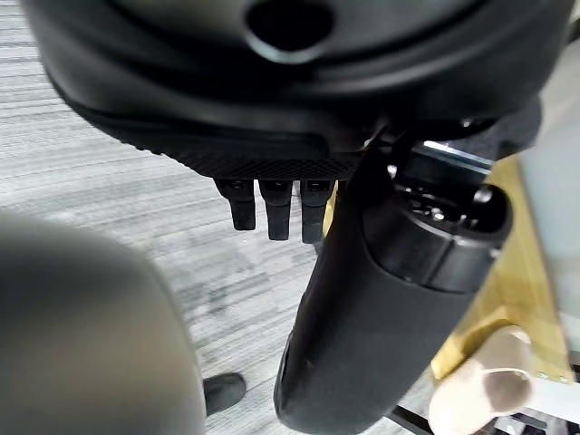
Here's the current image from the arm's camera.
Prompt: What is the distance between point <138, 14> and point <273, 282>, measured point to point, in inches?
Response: approximately 24.1 inches

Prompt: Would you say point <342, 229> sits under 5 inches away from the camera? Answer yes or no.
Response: yes

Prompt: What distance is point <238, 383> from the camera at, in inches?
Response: approximately 21.9 inches

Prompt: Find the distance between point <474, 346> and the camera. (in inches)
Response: approximately 16.8 inches

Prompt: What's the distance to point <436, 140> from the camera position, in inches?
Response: approximately 2.2 inches

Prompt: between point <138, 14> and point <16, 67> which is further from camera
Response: point <16, 67>

